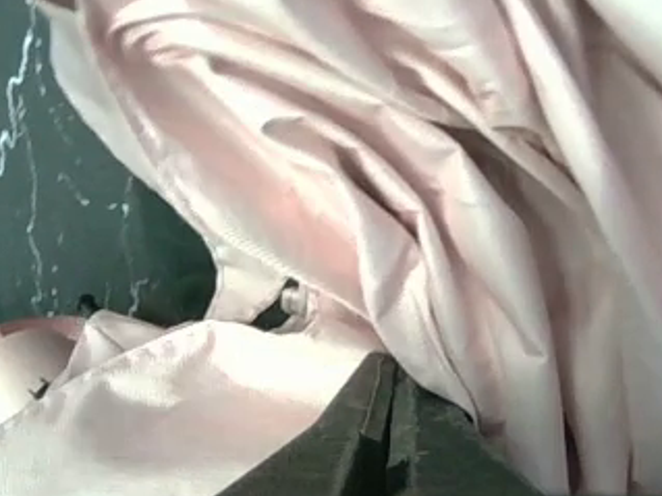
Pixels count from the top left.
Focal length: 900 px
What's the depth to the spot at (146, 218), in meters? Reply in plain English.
From where the picture was taken, the spot at (146, 218) is about 0.226 meters away.
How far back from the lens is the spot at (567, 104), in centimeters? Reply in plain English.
The spot at (567, 104) lies at roughly 9.9 centimeters from the camera.
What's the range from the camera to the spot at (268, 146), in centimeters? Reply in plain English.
In camera coordinates, the spot at (268, 146) has a depth of 12.3 centimeters.
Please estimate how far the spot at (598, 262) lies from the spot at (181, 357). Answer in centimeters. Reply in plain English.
distance from the spot at (598, 262) to the spot at (181, 357) is roughly 7.5 centimeters
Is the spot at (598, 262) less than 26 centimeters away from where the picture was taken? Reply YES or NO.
YES
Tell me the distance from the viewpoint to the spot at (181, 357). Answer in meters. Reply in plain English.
The depth of the spot at (181, 357) is 0.152 meters.
